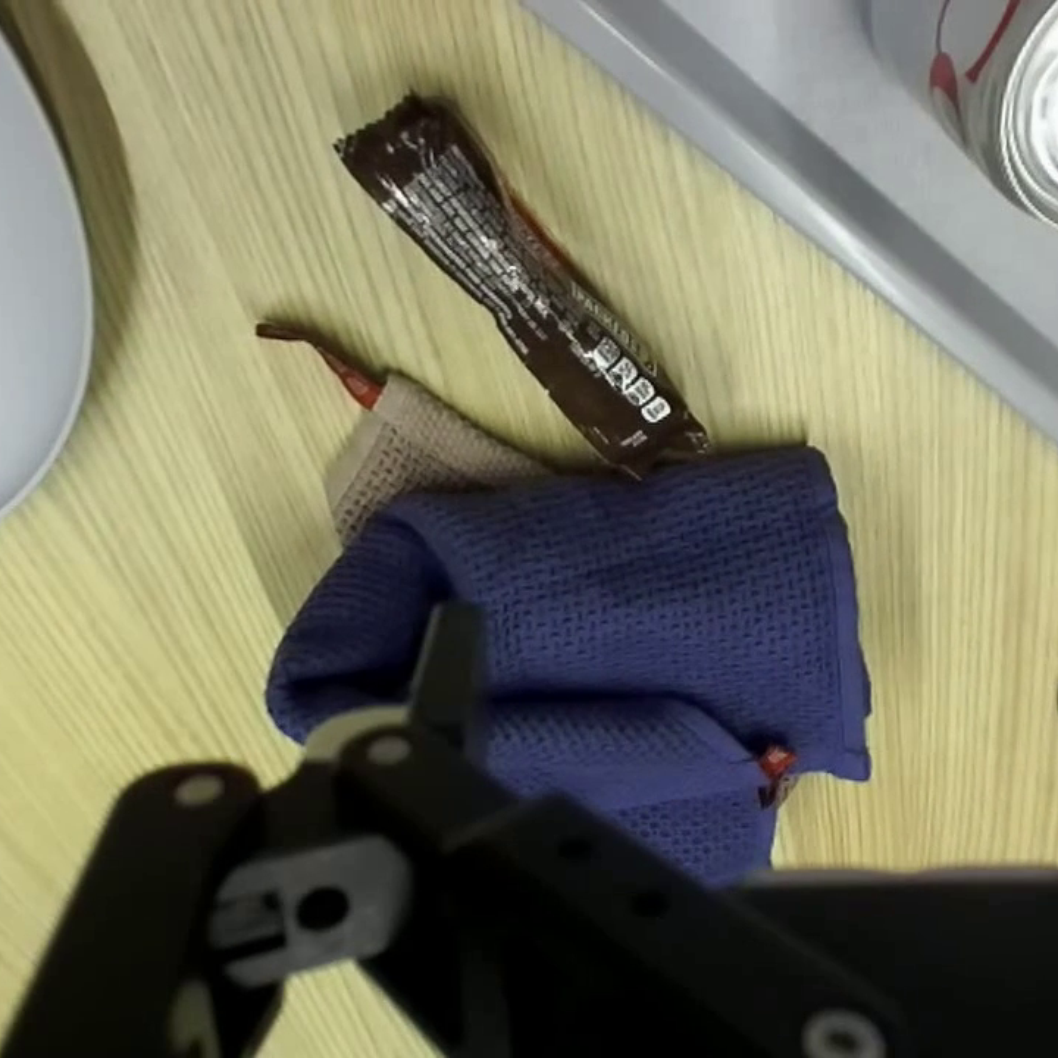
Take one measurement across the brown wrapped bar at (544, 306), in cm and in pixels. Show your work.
Physical size ≈ 12.8 cm
Endpoints: (383, 116), (671, 457)
Size in pixels = √((671 - 383)² + (457 - 116)²) = 446 px
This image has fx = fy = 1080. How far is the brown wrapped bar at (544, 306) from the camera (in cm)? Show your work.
Distance = focal length · physical size / size in pixels = 1080 · 12.8 / 446 = 31.0 cm
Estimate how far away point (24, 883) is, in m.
0.508
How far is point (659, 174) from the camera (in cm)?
30.6
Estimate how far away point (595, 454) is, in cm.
36.0
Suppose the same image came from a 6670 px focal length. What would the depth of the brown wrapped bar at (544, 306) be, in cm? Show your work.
Distance = focal length · physical size / size in pixels = 6670 · 12.8 / 446 = 191.4 cm
